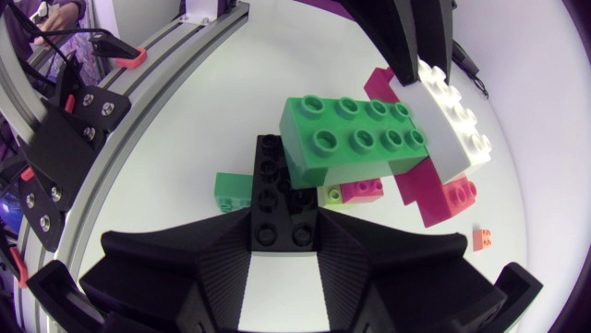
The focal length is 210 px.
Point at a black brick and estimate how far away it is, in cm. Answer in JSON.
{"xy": [275, 171], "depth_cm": 10.2}
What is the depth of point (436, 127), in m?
0.077
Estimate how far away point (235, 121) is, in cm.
21.2
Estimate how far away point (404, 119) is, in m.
0.087
